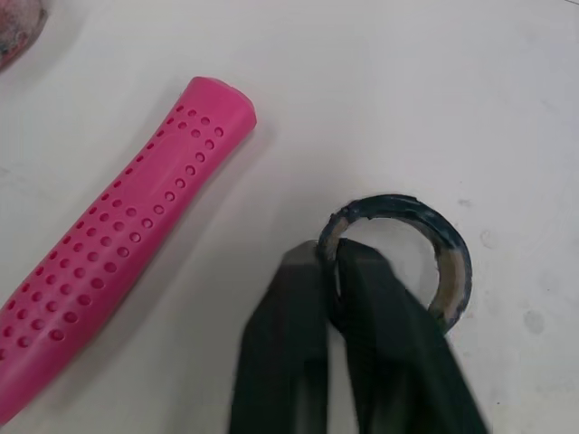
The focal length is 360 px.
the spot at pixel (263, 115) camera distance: 12.2 centimetres
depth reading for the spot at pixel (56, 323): 8.4 centimetres
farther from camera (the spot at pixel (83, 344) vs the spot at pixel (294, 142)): The spot at pixel (294, 142)
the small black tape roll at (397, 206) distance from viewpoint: 10.0 centimetres
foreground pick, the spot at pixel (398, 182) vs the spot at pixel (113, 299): The spot at pixel (113, 299)
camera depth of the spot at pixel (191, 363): 9.6 centimetres
